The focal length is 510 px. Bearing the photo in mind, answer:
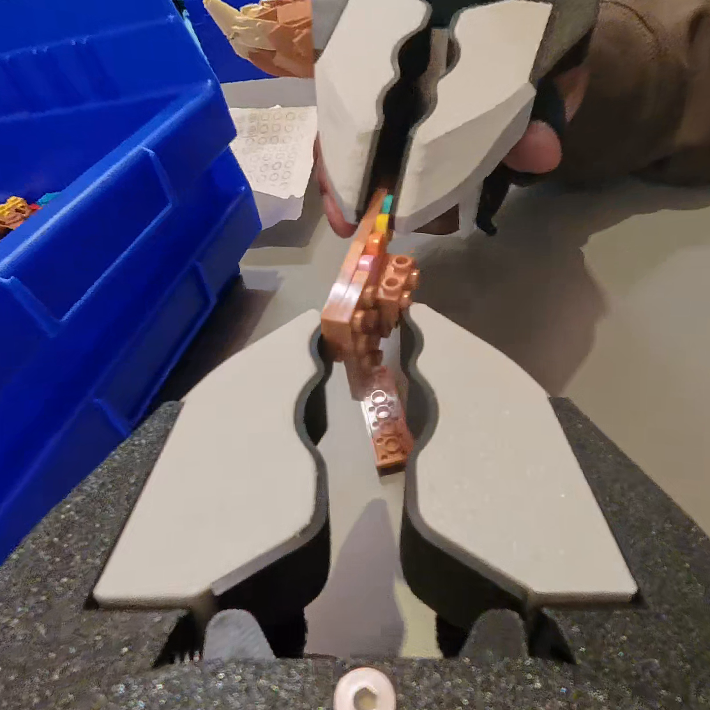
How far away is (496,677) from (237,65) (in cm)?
81.6

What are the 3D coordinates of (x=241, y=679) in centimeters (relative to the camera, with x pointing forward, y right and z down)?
(5.2, -1.1, 3.2)

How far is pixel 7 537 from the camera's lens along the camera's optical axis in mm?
155

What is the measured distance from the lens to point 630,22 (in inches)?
9.69

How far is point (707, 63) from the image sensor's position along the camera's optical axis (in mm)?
257

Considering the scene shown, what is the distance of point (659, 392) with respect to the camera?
202mm

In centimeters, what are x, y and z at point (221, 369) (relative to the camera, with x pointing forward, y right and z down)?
(10.3, -2.6, 0.3)

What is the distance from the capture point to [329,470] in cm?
20.2

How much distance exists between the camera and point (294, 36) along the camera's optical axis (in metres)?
0.336

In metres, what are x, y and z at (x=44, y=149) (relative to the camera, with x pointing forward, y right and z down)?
(0.279, -0.165, -0.110)

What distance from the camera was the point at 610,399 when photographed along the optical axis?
0.668 ft

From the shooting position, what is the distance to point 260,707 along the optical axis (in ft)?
0.163

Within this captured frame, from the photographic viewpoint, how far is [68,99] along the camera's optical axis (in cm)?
25.4
